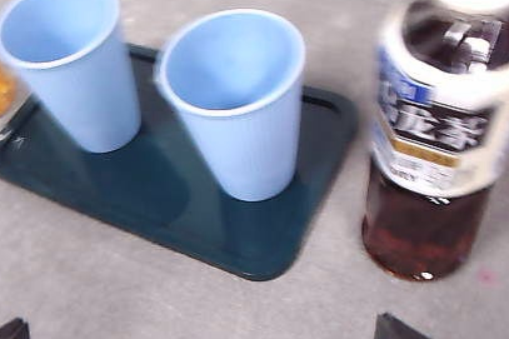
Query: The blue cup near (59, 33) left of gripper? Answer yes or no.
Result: Yes.
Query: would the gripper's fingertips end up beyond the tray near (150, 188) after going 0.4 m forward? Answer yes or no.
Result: Yes.
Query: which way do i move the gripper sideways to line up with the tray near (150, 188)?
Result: Left.
